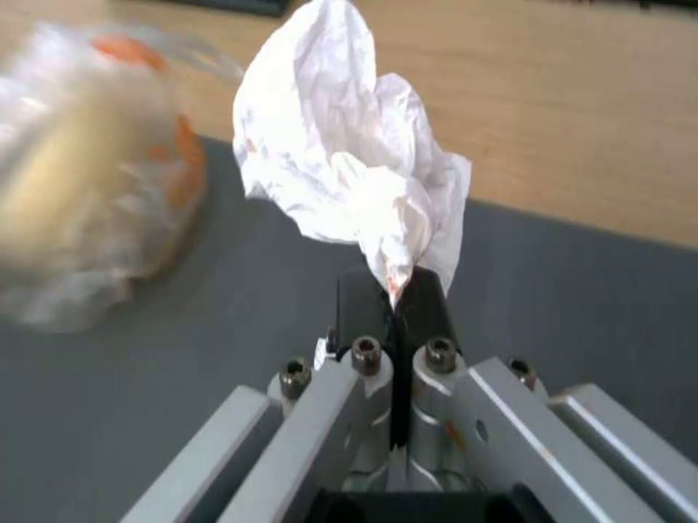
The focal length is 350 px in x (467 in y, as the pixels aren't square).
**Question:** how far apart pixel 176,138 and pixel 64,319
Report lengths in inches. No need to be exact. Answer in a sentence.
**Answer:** The distance from pixel 176,138 to pixel 64,319 is 4 inches.

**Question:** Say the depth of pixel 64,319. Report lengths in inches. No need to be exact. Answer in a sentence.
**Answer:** The depth of pixel 64,319 is 7 inches.

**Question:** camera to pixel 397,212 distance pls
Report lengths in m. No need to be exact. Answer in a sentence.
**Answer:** Pixel 397,212 lies at roughly 0.11 metres from the camera.

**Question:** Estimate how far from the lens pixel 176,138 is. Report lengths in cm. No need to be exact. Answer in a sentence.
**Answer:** The z-distance from the camera to pixel 176,138 is 18 centimetres.

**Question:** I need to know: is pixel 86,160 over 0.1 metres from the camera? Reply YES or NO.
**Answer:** YES

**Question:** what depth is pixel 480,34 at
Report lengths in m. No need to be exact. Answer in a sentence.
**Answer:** The distance from the camera to pixel 480,34 is 0.37 metres.

